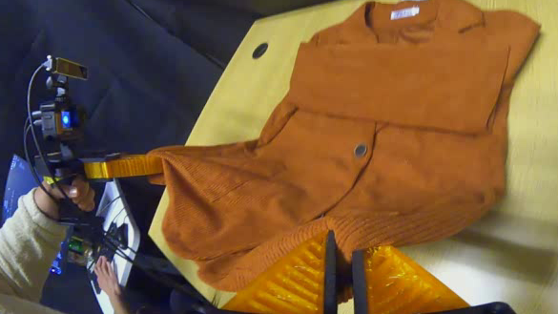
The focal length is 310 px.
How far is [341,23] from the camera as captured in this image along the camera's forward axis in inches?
21.84

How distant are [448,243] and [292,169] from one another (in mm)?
279

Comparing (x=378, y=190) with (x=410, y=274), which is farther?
(x=378, y=190)

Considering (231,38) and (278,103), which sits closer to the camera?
(278,103)

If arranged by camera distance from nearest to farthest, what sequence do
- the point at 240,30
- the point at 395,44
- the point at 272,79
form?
the point at 395,44, the point at 272,79, the point at 240,30

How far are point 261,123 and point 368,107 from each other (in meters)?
0.257

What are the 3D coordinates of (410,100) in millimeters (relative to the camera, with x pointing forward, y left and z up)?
(377, -176, 83)

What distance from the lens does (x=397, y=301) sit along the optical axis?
8.8 cm

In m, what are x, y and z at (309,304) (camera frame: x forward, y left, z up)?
(0.093, -0.007, -0.057)

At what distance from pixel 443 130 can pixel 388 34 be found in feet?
0.779

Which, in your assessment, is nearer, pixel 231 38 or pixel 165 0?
pixel 165 0

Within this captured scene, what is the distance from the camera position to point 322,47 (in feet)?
1.810

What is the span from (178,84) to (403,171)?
92.1 cm

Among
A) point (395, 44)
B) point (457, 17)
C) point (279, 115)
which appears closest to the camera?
point (457, 17)

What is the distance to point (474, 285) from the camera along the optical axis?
253 mm

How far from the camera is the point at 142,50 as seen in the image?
2.898 feet

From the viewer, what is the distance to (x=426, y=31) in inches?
16.04

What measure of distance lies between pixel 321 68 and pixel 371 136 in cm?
19.6

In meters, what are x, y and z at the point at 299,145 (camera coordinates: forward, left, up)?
(0.511, -0.035, 0.021)

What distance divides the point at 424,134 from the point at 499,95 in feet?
0.366

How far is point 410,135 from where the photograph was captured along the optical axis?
0.373 meters

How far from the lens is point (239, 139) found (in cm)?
65.8

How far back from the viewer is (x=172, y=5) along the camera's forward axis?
0.795m
